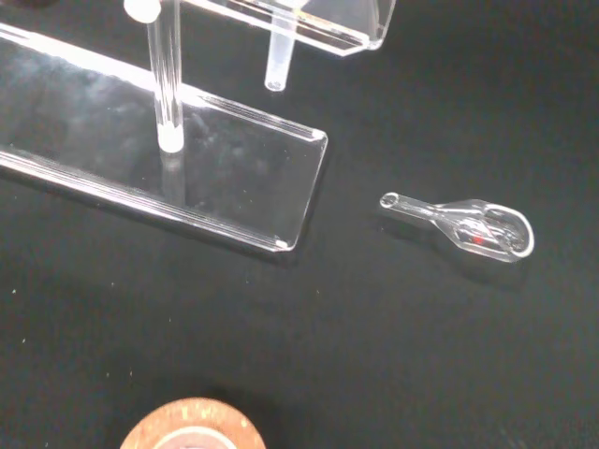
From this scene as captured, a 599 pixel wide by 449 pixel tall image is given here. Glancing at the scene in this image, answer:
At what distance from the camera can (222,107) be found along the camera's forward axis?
0.410 m

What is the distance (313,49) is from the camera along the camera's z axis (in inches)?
17.62

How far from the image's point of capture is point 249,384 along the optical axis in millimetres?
338

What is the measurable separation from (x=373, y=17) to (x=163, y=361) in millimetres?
225

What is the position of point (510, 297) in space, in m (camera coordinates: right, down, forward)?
(0.142, 0.050, 0.392)

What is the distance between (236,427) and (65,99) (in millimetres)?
246

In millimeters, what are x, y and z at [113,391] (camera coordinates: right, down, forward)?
(-106, 94, 324)

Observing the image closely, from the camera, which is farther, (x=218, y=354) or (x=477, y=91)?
(x=477, y=91)

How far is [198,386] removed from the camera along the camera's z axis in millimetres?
333

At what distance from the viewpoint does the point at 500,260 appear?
399 millimetres

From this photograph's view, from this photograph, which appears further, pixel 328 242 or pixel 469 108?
pixel 469 108

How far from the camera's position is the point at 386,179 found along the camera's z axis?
41.2 centimetres

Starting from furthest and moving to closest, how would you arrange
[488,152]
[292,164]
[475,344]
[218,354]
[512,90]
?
[512,90], [488,152], [292,164], [475,344], [218,354]

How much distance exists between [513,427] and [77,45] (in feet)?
1.274

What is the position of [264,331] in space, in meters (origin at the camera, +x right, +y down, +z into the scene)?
(-0.023, 0.066, 0.352)

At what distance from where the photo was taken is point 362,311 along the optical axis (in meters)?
0.369

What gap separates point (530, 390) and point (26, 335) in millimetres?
307

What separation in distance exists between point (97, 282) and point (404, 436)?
0.674 feet

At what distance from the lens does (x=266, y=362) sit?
34.5 cm

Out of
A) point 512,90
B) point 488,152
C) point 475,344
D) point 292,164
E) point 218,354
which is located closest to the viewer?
point 218,354

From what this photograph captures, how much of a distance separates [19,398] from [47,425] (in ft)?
0.070

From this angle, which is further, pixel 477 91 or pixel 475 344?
pixel 477 91

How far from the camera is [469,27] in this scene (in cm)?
48.5
